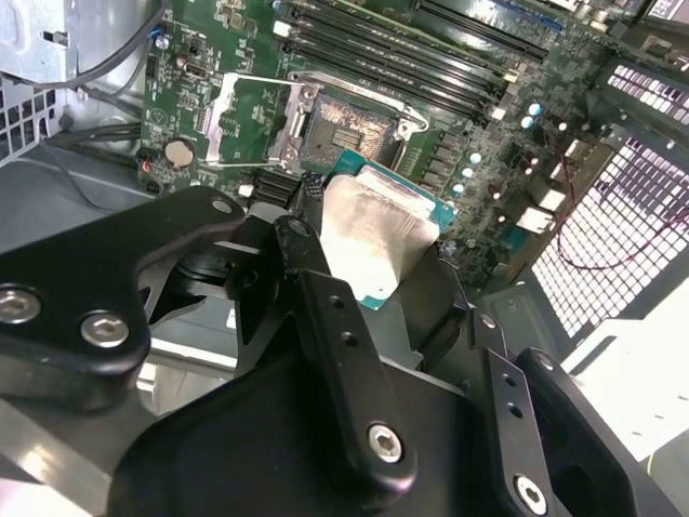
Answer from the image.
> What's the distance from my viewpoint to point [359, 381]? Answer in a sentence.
The distance from the camera to point [359, 381] is 70 mm.
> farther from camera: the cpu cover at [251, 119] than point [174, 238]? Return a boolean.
True
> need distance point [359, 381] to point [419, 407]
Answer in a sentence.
Taking depth into account, point [359, 381] and point [419, 407] are 17 mm apart.
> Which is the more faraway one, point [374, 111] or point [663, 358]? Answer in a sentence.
When point [374, 111] and point [663, 358] are compared by camera distance, the farther is point [663, 358].
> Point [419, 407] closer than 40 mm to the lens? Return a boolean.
False
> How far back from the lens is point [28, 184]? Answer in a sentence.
In this image, the depth of point [28, 184] is roughly 297 mm.
